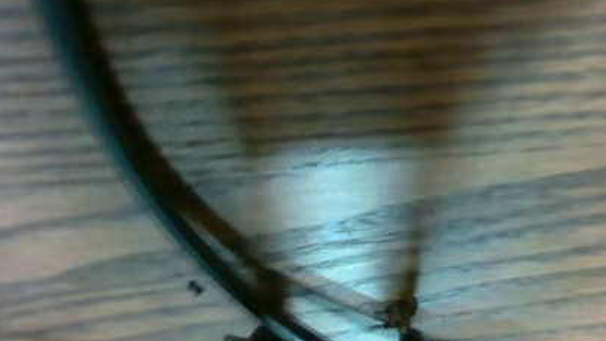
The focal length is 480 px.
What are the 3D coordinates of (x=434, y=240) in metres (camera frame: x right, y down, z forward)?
(0.022, 0.012, 0.080)

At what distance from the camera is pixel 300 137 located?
0.067 metres

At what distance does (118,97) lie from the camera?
0.209ft

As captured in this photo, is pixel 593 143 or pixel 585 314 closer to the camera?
pixel 593 143

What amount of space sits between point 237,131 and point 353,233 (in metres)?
0.026

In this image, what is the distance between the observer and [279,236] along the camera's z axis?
80mm

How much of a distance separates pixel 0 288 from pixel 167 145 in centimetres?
5.1

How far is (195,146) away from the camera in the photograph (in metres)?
0.068

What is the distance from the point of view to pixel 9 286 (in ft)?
0.306

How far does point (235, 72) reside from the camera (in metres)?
0.060

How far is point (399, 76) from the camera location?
59mm

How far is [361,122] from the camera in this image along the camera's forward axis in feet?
0.211

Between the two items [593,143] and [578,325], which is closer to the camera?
[593,143]

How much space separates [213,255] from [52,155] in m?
0.029

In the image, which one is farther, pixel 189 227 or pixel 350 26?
pixel 189 227

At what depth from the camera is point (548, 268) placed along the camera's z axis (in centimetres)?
8.4

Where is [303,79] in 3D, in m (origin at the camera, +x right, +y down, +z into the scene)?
(0.000, -0.011, 0.060)

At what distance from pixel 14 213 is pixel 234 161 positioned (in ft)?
0.123

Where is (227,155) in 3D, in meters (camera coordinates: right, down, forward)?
(-0.010, -0.002, 0.069)

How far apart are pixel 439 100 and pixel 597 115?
0.022 metres
